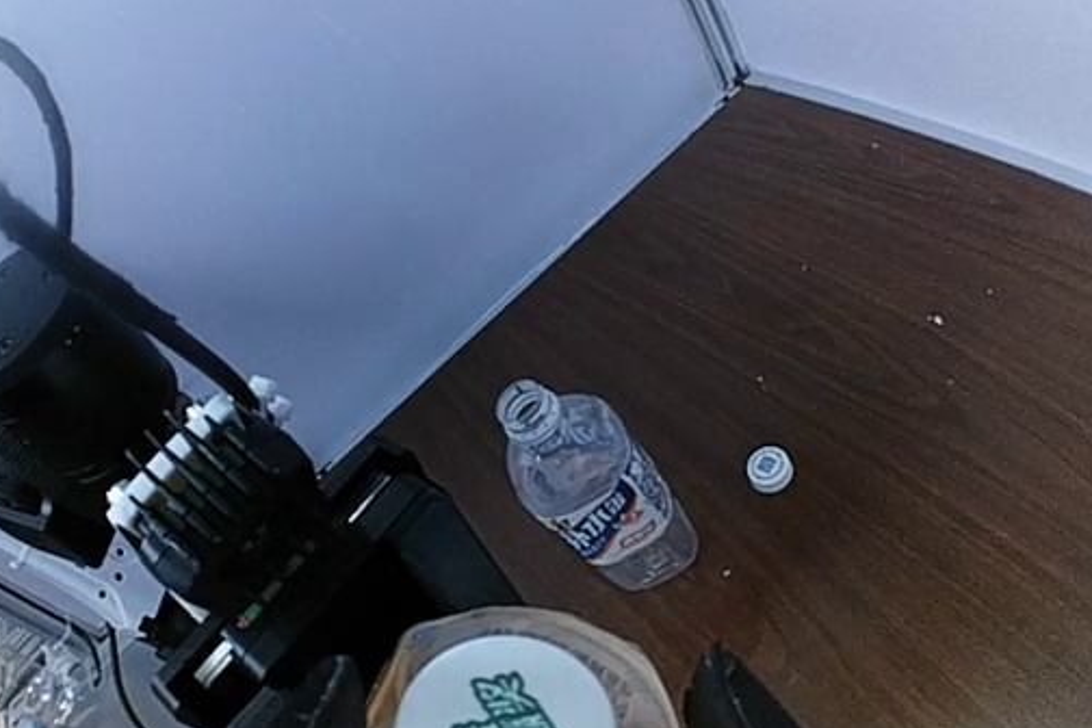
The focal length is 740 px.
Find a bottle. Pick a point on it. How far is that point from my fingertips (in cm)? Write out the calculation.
Where the fingertips would meet: pixel (527, 695), depth ≈ 9.2 cm
Bottle: pixel (583, 477), depth ≈ 37.2 cm
Forward = object depth - fingertip depth = 37.2 - 9.2 = 28.0 cm
Right of the fingertips ≈ 3.4 cm
Down from the fingertips ≈ 3.6 cm
Total distance = √(forward² + right² + down²) = √(28.0² + 3.4² + 3.6²) = 28.4 cm
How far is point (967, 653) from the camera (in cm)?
32.7
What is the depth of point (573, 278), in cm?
70.7
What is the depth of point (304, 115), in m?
0.611
